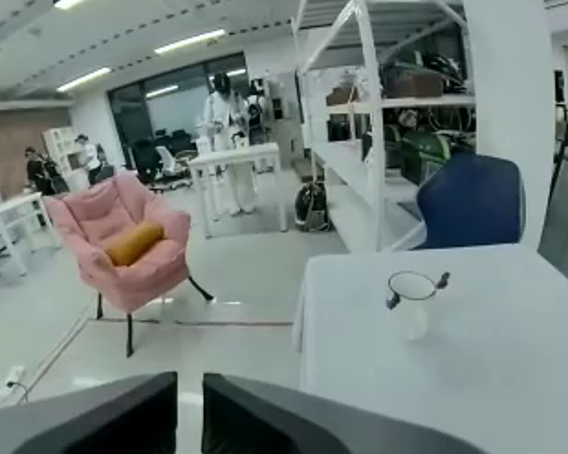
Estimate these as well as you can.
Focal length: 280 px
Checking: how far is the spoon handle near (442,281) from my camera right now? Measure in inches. 16.9
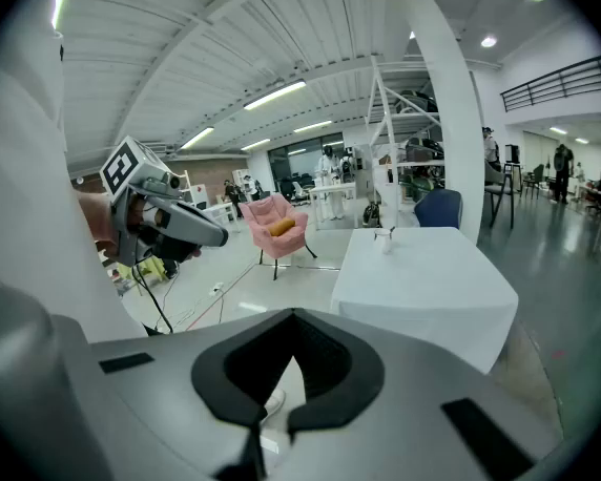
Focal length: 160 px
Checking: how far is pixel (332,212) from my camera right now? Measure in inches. 142.4
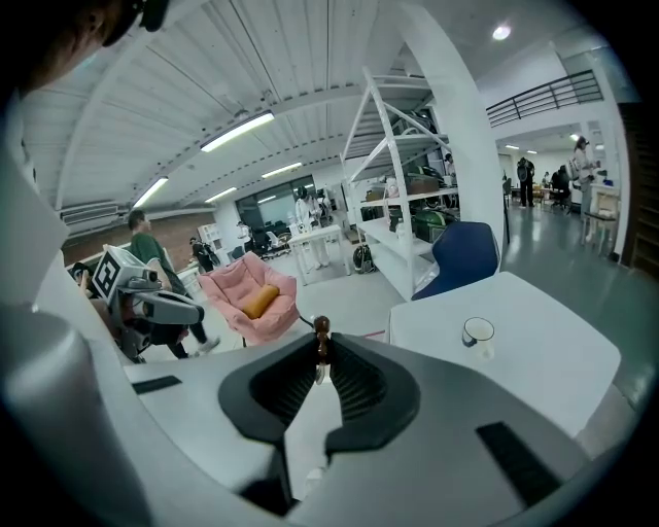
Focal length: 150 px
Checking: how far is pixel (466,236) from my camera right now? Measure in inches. 31.3
